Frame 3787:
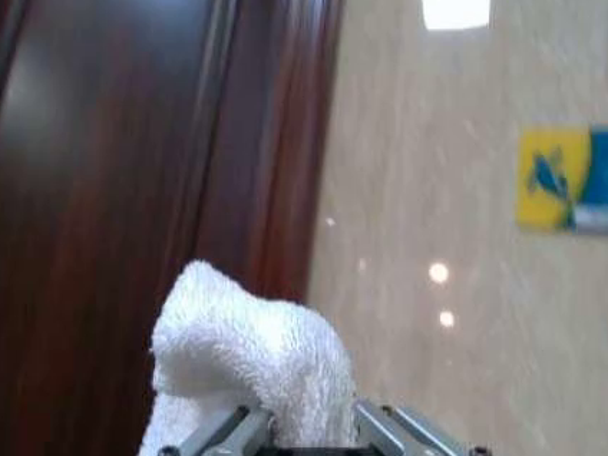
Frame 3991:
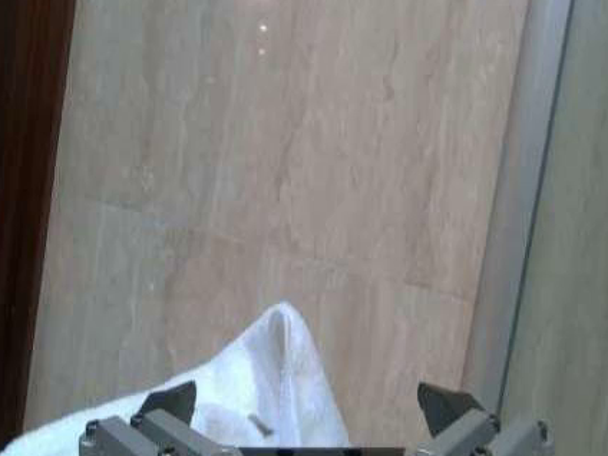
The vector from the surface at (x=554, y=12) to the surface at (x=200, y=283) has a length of 44.6 cm.
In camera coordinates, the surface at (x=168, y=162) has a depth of 50.9 cm.
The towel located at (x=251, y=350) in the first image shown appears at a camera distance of 17.3 cm.
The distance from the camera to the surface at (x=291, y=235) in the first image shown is 38.0 cm.
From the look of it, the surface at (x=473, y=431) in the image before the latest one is 32.2 cm from the camera.
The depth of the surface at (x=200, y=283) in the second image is 51.6 cm.
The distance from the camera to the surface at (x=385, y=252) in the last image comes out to 53.7 cm.
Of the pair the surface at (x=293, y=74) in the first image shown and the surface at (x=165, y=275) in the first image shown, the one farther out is the surface at (x=165, y=275) in the first image shown.
